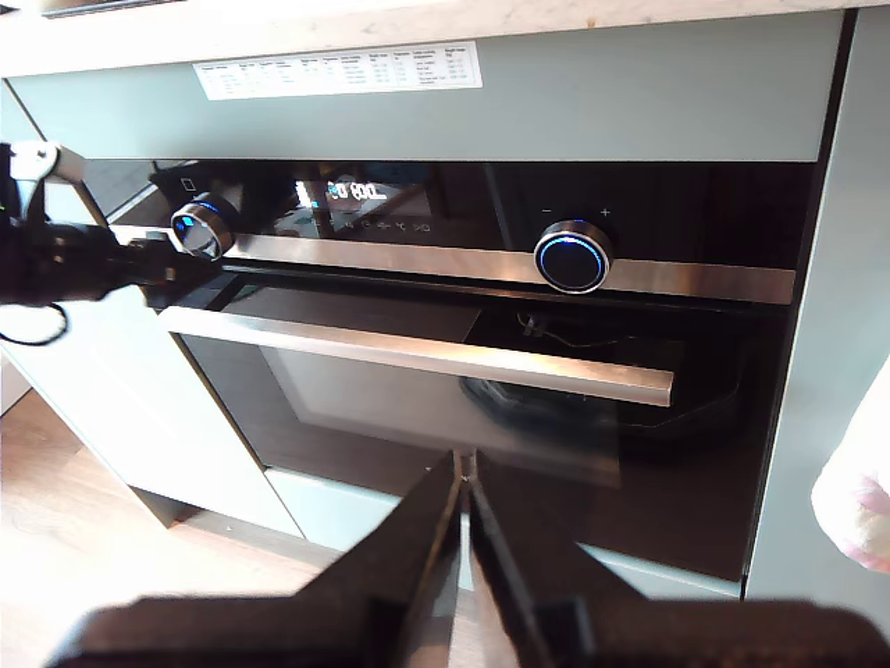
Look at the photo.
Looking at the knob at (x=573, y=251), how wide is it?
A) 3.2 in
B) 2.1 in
B

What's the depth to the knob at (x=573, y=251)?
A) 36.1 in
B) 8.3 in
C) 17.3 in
C

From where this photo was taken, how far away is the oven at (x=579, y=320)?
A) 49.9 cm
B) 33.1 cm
A

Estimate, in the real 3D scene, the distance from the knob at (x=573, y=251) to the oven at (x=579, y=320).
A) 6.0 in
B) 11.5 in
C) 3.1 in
C

